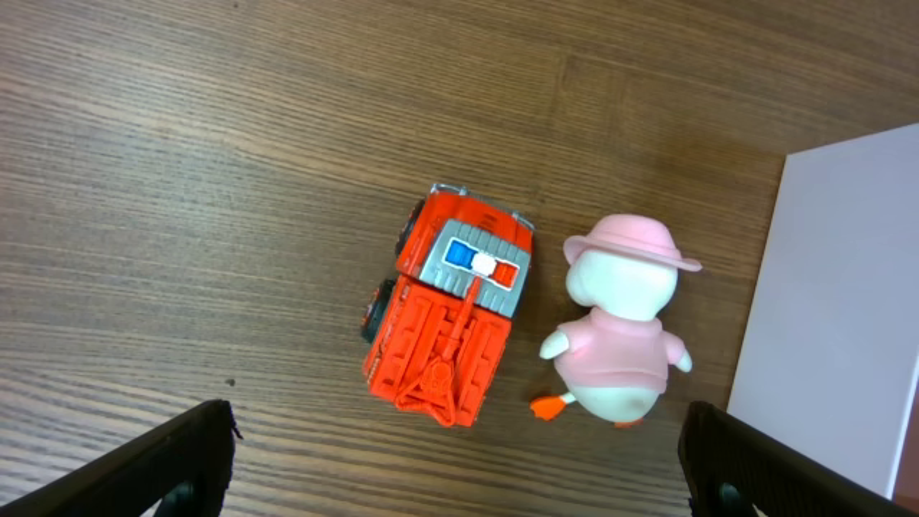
* **the pink toy at column 613, row 351 side relative to gripper (left/right):** right
* **L/R offset to the truck at column 435, row 328 (m; positive means left):** 0.009
* **gripper advance to level with the pink toy at column 613, row 351 (m):** 0.108
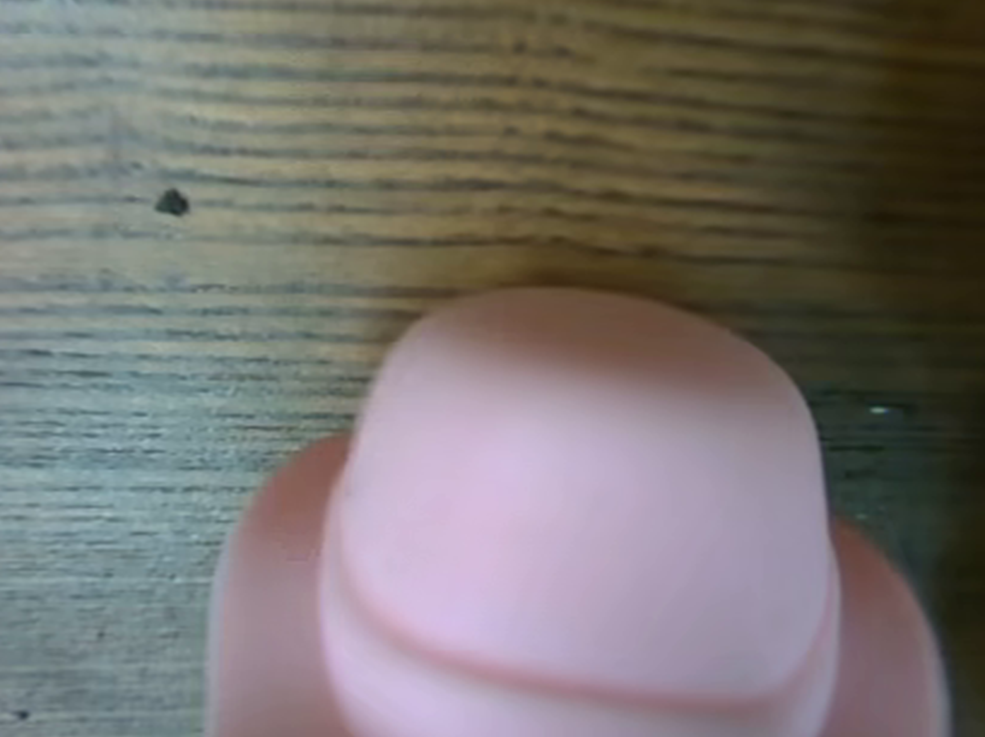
* **L/R offset to the pink toy at column 535, row 569 (m; count left as positive):** 0.002
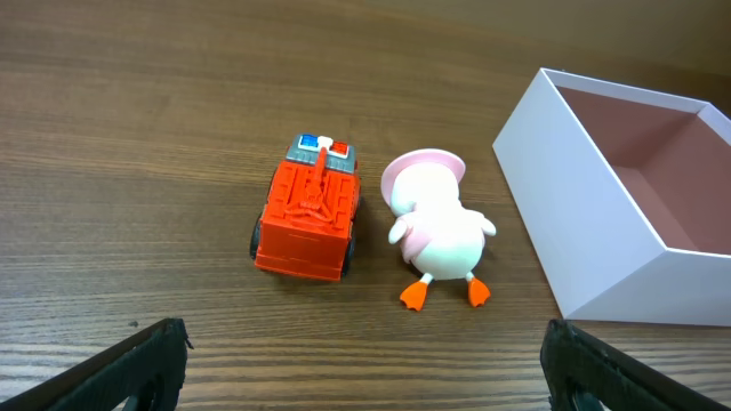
* **L/R offset to the pink toy at column 440, row 230 (m; use signs: + is left):** -0.048
